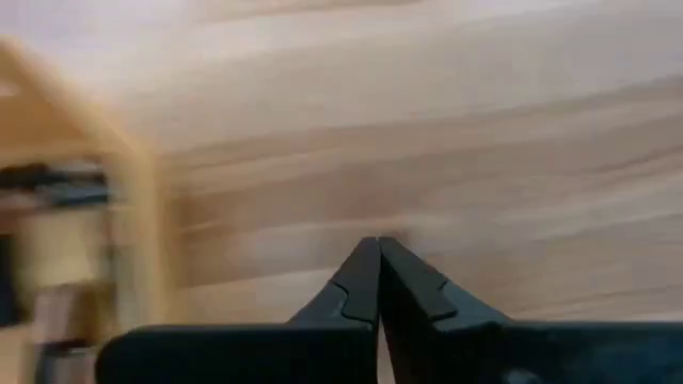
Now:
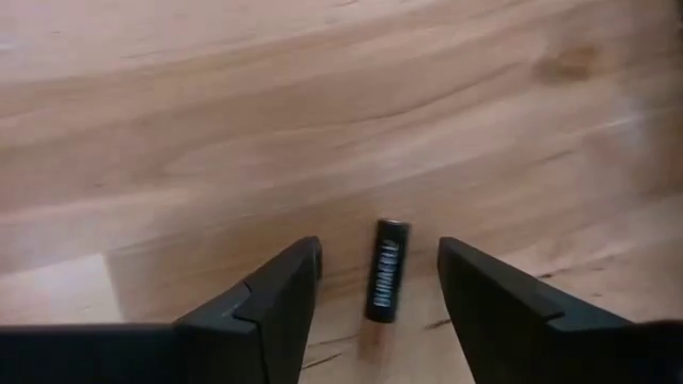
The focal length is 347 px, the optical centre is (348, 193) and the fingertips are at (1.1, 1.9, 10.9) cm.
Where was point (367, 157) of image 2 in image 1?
[581, 204]
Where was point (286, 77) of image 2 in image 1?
[516, 136]
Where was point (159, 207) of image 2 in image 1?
[419, 228]
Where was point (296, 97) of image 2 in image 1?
[523, 152]
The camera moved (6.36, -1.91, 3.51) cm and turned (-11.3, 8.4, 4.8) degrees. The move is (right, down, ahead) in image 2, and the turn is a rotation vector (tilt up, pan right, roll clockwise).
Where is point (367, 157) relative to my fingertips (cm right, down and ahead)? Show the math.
Same point in image 1: (581, 204)
Lens distortion: small
Without the rotation = (581, 204) rotated by (11.3, -8.4, -4.8) degrees = (514, 120)
Shift in x = 514 - 367 = 147 px
Pixels from centre = 514 - 348 = 166 px
Depth = (focal length * move right - pixels from centre * move ahead) / shift = (347 * 6.36 - 166 * 3.51) / 147 = (2206.92 - 582.66) / 147 = 1624.26 / 147 = 11.0 cm
Right of the camera = (x - centre x) * depth / focal length = (367 - 348) * 11.0 / 347 = 0.6 cm
Down from the camera = (y - centre y) * depth / focal length = (157 - 193) * 11.0 / 347 = -1.1 cm
Offset = (right, down, depth) - fingertips = (0.6, -1.1, 11.0) - (1.1, 1.9, 10.9) = (-0.5, -3.0, 0.1) cm
Is that point where the fingertips would close? no
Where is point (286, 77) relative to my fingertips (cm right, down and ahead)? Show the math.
Same point in image 1: (516, 136)
Lens distortion: small
Without the rotation = (516, 136) rotated by (11.3, -8.4, -4.8) degrees = (456, 56)
Shift in x = 456 - 286 = 170 px
Pixels from centre = 456 - 348 = 108 px
Depth = (focal length * move right - pixels from centre * move ahead) / shift = (347 * 6.36 - 108 * 3.51) / 170 = (2206.92 - 379.08) / 170 = 1827.84 / 170 = 10.8 cm
Right of the camera = (x - centre x) * depth / focal length = (286 - 348) * 10.8 / 347 = -1.9 cm
Down from the camera = (y - centre y) * depth / focal length = (77 - 193) * 10.8 / 347 = -3.6 cm
Offset = (right, down, depth) - fingertips = (-1.9, -3.6, 10.8) - (1.1, 1.9, 10.9) = (-3.0, -5.5, -0.1) cm
Is that point where the fingertips would close? no
